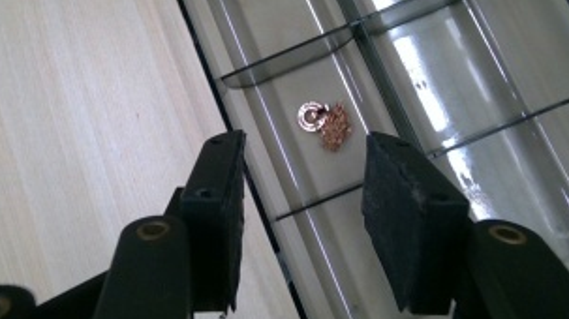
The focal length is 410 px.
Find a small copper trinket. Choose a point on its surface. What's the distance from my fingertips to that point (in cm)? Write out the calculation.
Where the fingertips would meet: pixel (296, 164), depth ≈ 11.2 cm
Small copper trinket: pixel (323, 119), depth ≈ 17.8 cm
Forward = object depth − fingertip depth = 17.8 − 11.2 = 6.6 cm
Right of the fingertips ≈ 1.8 cm
Down from the fingertips ≈ -1.5 cm
Total distance = √(forward² + right² + down²) = √(6.6² + 1.8² + (-1.5)²) = 7.0 cm
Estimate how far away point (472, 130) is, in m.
0.172
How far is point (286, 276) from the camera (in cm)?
17.3
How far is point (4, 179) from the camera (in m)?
0.192
